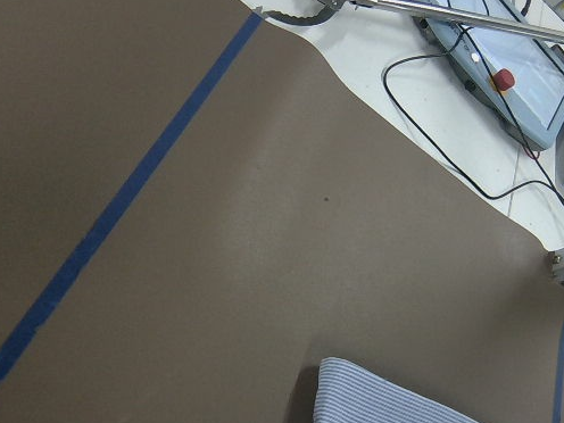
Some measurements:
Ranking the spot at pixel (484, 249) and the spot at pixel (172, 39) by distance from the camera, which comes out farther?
The spot at pixel (484, 249) is more distant.
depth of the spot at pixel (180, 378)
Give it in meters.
It's about 0.303m away.
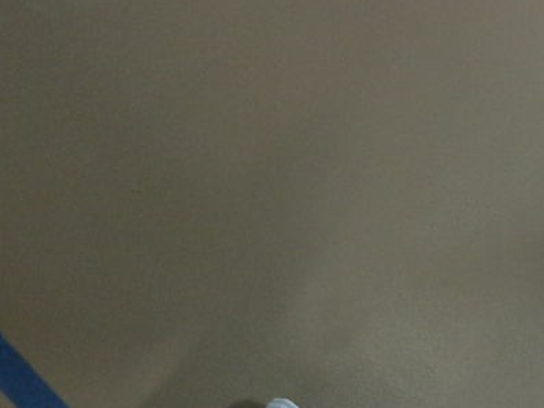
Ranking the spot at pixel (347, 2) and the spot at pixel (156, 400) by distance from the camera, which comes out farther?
The spot at pixel (347, 2) is more distant.
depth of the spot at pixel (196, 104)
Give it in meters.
It's about 0.243m away.
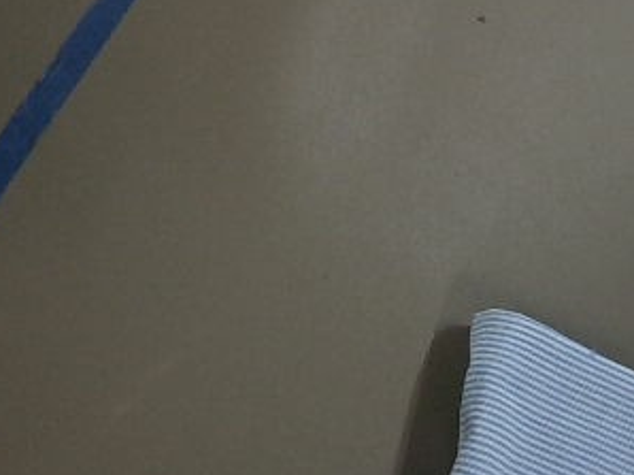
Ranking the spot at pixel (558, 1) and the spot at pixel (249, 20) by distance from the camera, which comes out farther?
The spot at pixel (558, 1) is more distant.
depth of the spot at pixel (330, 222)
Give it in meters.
It's about 0.342m away.
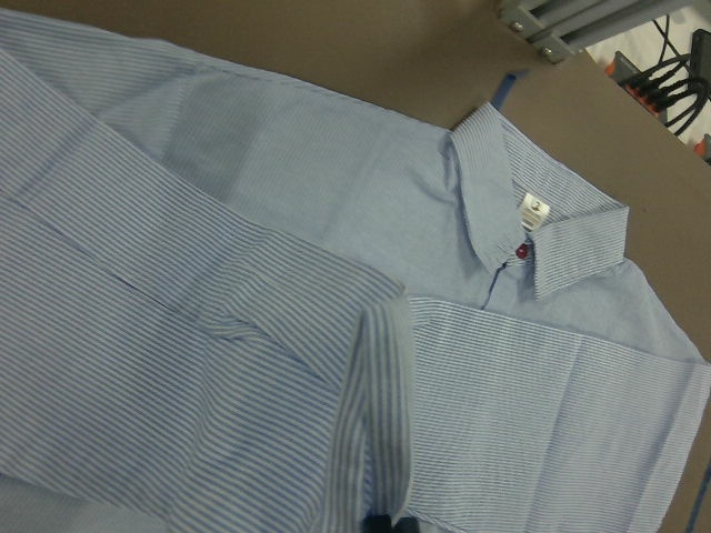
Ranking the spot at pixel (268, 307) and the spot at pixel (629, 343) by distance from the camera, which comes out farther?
The spot at pixel (629, 343) is more distant.
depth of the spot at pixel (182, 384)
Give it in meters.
It's about 0.305m away.
